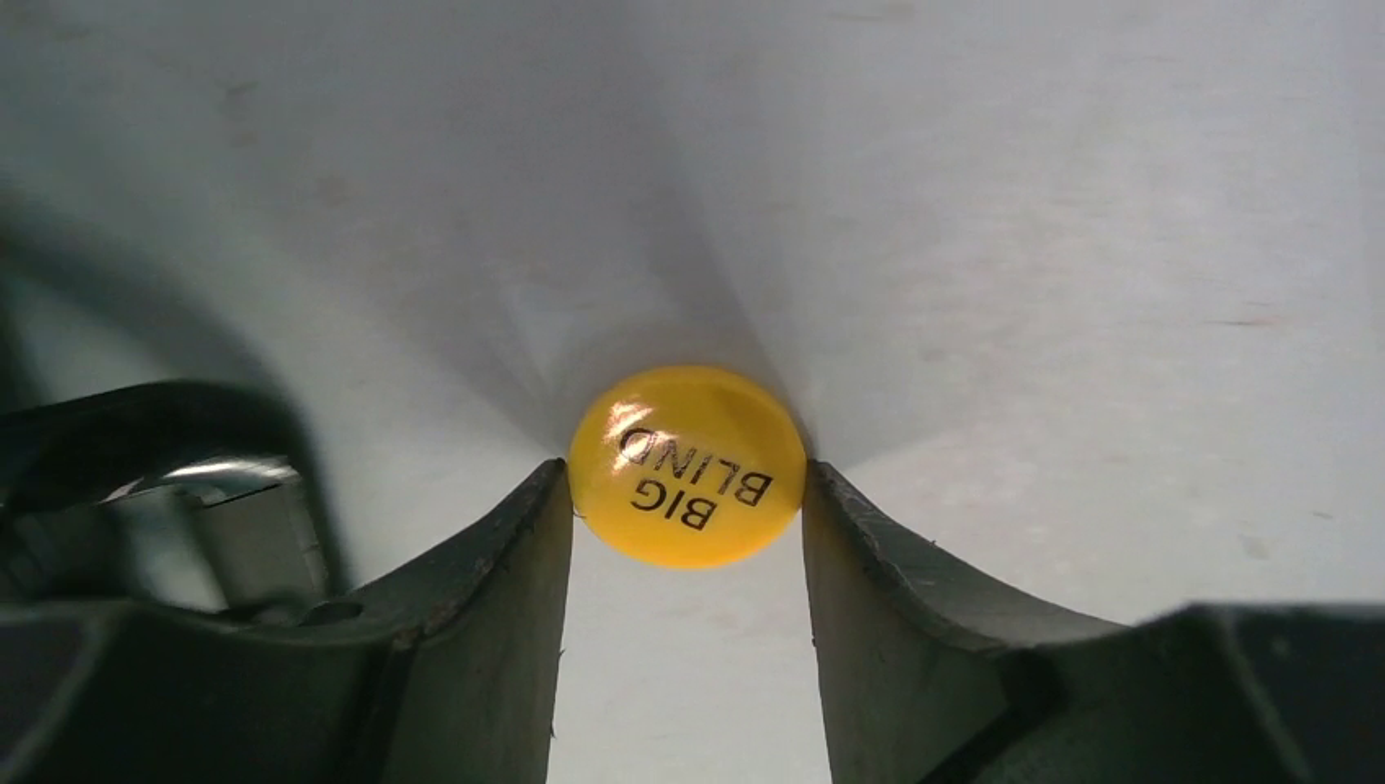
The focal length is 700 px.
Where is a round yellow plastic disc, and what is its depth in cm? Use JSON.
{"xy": [685, 458], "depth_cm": 14.4}
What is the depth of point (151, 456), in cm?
13.5
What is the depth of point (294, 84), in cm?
11.9
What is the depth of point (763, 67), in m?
0.11
